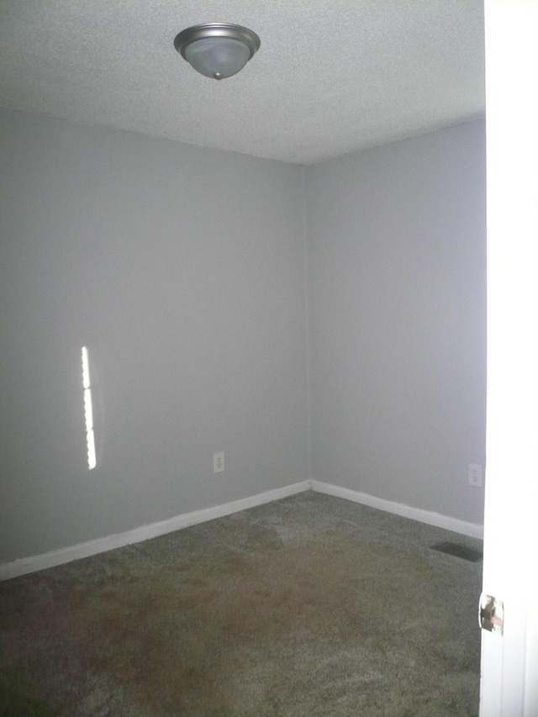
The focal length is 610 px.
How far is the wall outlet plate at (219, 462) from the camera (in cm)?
377.2
